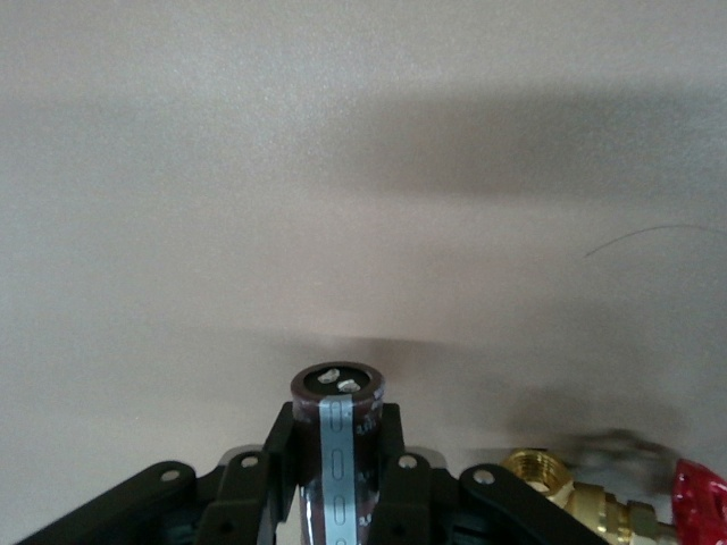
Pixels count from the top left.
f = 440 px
Is the camera more than 9cm away from the surface at column 322, row 32? (yes/no)
=> yes
depth from camera for the surface at column 298, row 340
Use a full sentence.
=> Seen from the camera, the surface at column 298, row 340 lies at a depth of 18.0cm.
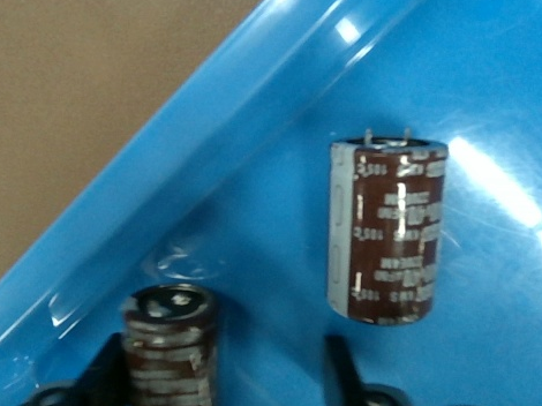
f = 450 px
Is the camera more than 8cm away from the surface at column 132, row 277? (yes/no)
=> yes
depth from camera for the surface at column 367, row 192
Use a full sentence.
=> Seen from the camera, the surface at column 367, row 192 lies at a depth of 10.8cm.
